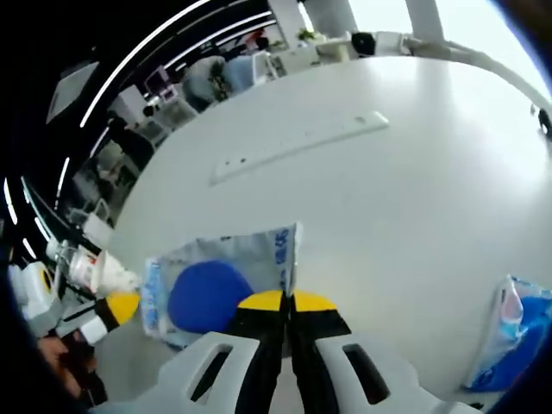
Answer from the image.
1. How far from the camera would you say the spot at x=256, y=125 is (inches)? Answer in JSON.
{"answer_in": 14.0}
2. The spot at x=380, y=279 is how far from the camera (inches)? Answer in JSON.
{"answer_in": 4.8}
3. What's the distance from my viewpoint to the spot at x=280, y=310 (inches)? Answer in JSON.
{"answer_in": 3.5}
4. how far away is the spot at x=170, y=290 from the camera in this shot
Use inches. Answer in JSON.
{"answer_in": 6.6}
